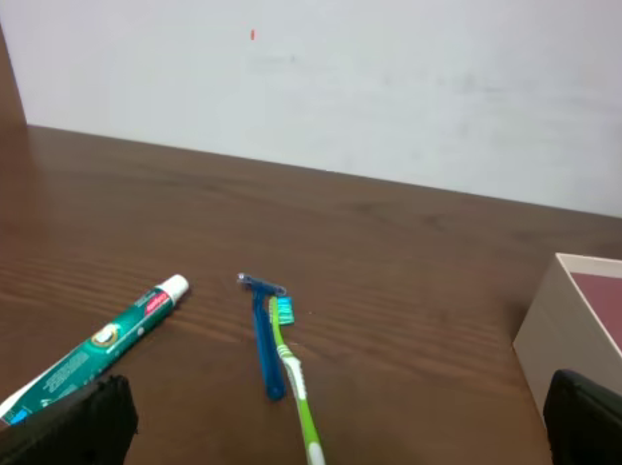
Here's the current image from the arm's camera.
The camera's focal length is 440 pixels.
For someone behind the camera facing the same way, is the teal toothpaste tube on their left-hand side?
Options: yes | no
yes

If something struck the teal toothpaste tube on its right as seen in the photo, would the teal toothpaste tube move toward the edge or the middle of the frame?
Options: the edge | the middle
the edge

